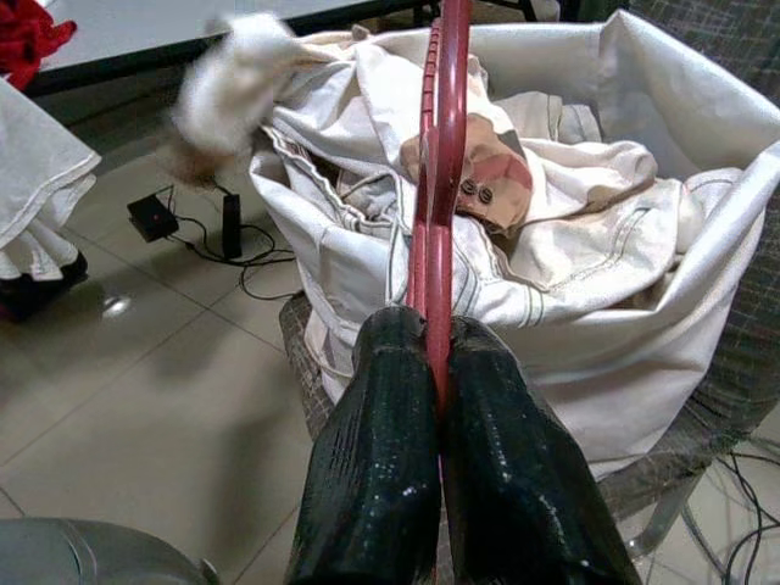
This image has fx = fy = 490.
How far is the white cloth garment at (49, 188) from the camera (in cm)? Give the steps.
True span ≈ 21.1 cm
Opposite edges: (49, 116), (49, 279)
Apparent span = 279 − 116 = 163 px
Depth = focal length × true span / apparent span = 490 × 21.1 / 163 = 63.4 cm
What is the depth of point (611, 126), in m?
0.458
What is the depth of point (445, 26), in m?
0.084
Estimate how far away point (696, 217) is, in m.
0.309
